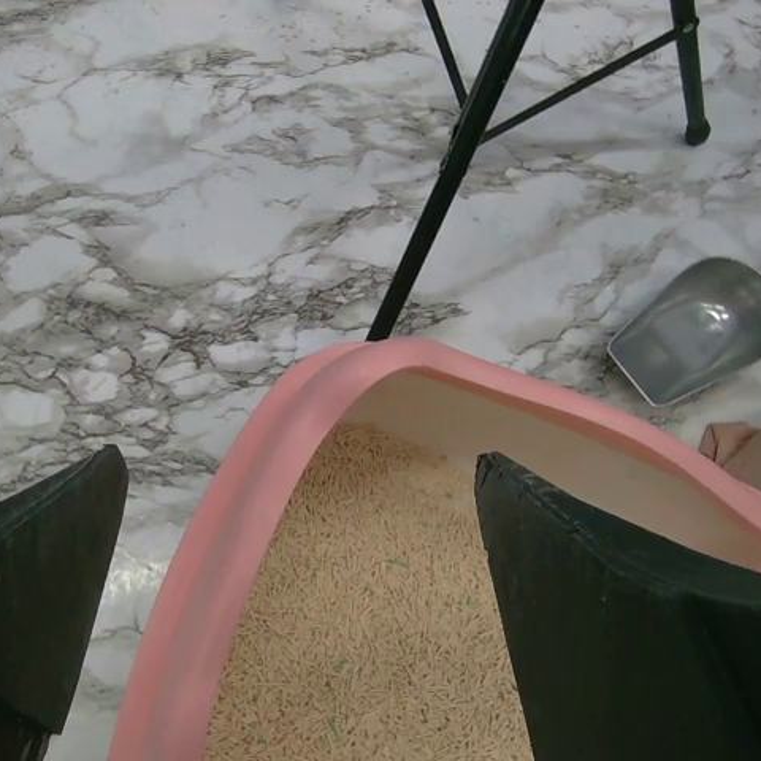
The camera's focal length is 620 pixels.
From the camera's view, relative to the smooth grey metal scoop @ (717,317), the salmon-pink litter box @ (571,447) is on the left.
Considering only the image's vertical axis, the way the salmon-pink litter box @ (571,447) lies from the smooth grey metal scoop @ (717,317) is down.
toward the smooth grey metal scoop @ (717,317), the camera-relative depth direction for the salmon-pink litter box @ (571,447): farther
